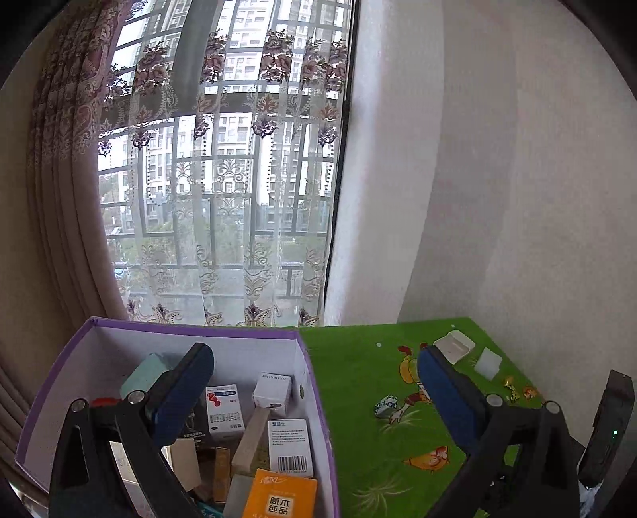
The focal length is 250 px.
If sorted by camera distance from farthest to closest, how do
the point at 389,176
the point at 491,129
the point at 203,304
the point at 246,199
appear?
the point at 203,304, the point at 246,199, the point at 389,176, the point at 491,129

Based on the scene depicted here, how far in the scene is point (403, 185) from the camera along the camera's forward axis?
46.6 centimetres

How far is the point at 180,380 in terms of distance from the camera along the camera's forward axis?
0.074m

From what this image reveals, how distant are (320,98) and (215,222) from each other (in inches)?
18.41

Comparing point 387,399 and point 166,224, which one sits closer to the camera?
point 387,399

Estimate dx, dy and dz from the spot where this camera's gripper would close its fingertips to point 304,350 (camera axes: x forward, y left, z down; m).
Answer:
(0.116, 0.010, 0.042)

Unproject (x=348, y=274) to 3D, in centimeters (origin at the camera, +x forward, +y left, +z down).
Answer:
(82.0, -11.4, -0.3)

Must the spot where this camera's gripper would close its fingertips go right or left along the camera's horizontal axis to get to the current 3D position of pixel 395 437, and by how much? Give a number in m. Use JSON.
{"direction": "right", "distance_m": 0.106}

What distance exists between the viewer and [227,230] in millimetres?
697

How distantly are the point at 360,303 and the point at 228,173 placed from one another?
1.745ft

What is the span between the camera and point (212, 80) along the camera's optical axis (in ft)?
1.513

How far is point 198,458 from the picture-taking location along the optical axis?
0.179m

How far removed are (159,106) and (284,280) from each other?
2.281 feet

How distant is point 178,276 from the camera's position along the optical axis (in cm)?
73.3

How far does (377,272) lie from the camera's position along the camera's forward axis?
0.603 meters

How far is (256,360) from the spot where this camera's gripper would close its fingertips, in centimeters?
17.8

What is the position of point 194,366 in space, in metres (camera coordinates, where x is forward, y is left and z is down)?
(0.086, 0.048, 0.036)

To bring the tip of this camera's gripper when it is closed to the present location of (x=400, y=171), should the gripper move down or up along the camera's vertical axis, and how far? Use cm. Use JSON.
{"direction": "up", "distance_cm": 25.6}

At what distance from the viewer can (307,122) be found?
22.75 inches

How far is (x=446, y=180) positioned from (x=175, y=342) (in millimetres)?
483

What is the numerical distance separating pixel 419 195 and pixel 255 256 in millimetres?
521

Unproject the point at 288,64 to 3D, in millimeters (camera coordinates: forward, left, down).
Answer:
(494, 72, -585)

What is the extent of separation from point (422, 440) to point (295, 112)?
2.479 ft

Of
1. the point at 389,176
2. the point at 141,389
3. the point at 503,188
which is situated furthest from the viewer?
the point at 389,176

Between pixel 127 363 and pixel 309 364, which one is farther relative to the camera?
pixel 127 363

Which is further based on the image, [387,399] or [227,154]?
[227,154]

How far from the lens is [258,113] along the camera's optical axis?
1.781 feet
